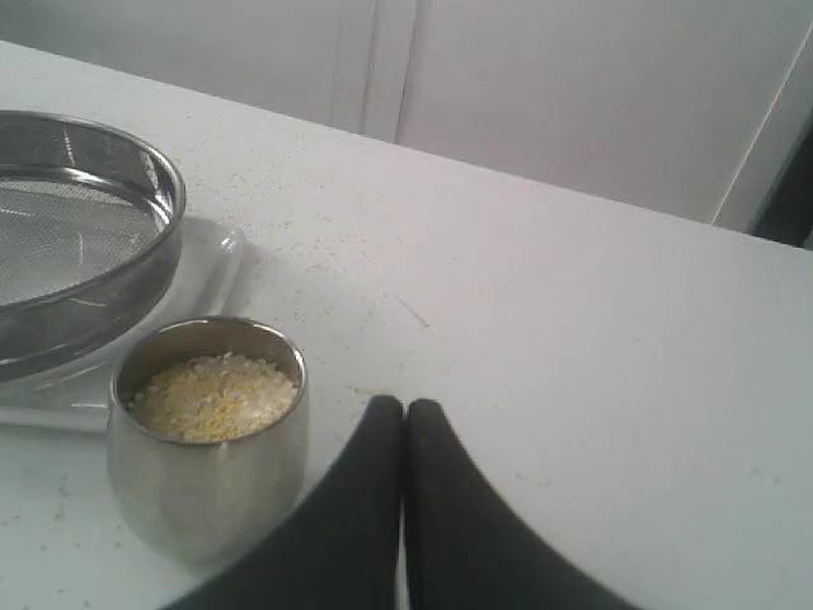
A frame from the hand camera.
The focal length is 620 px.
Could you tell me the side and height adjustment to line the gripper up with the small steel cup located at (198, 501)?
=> Left by 7 centimeters and down by 7 centimeters
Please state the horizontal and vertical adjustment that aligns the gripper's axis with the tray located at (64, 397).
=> Left by 16 centimeters and down by 9 centimeters
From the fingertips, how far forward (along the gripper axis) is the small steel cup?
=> 7 centimeters
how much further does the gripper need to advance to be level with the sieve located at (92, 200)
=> 33 centimeters
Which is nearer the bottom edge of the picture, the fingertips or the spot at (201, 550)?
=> The spot at (201, 550)
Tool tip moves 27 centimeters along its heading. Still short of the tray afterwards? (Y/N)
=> N
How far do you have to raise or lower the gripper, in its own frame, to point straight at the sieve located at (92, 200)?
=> Down by 3 centimeters
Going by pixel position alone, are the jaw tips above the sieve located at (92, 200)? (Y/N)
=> N
